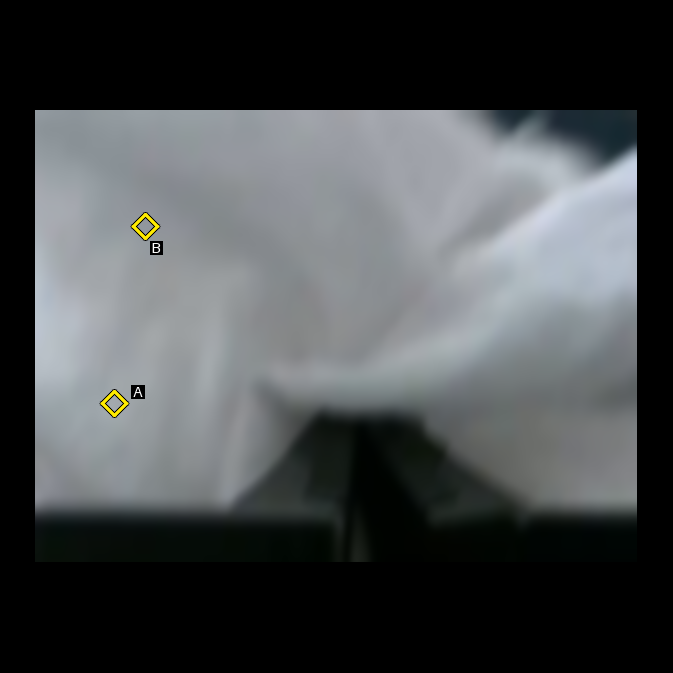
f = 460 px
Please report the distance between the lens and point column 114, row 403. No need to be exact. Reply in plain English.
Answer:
Looking through the camera, point column 114, row 403 is about 131 millimeters away.
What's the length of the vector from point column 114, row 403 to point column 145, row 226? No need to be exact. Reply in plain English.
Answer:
The direct distance between point column 114, row 403 and point column 145, row 226 works out to 59 millimeters.
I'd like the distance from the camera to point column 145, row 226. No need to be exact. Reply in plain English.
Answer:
From the lens, point column 145, row 226 is about 148 millimeters away.
